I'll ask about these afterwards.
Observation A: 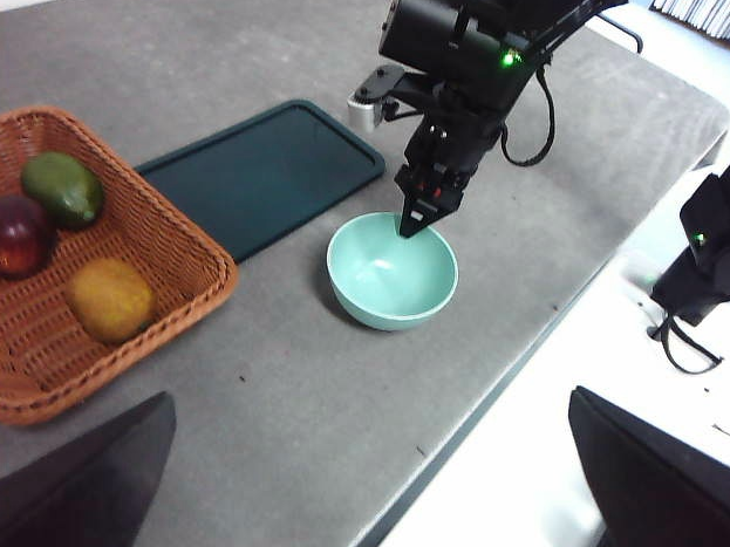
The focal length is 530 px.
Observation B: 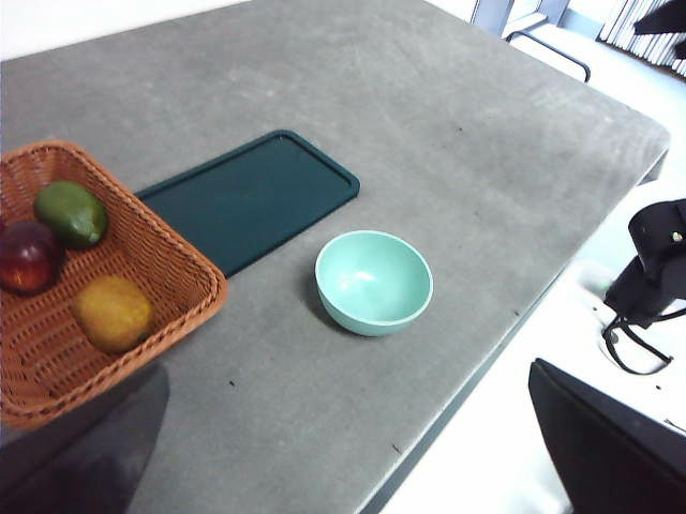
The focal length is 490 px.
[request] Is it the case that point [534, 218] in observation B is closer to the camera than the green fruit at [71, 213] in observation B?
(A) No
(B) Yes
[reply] (A)
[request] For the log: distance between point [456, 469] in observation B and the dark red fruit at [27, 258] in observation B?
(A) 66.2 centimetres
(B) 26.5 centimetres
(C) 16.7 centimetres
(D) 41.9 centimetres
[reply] (D)
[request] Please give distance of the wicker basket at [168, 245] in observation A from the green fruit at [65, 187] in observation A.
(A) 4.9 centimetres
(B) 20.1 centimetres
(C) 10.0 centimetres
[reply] (C)
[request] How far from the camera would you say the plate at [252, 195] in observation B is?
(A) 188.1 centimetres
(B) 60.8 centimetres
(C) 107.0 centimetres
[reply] (B)
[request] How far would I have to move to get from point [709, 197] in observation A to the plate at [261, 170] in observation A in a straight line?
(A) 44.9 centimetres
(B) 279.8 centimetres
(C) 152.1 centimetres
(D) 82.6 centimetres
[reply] (A)
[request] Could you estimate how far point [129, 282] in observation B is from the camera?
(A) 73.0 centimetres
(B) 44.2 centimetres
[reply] (B)
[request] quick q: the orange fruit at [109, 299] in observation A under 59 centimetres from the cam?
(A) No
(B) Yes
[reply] (B)
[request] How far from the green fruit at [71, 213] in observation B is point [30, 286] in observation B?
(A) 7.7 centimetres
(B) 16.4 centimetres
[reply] (A)
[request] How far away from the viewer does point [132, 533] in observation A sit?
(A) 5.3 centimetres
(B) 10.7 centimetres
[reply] (B)
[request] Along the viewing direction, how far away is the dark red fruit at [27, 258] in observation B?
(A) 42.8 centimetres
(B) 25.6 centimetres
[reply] (A)
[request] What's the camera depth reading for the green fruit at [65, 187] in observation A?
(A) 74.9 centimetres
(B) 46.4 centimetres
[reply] (B)
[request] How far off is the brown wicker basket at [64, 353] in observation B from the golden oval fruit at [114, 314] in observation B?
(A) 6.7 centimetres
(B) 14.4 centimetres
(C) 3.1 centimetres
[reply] (A)
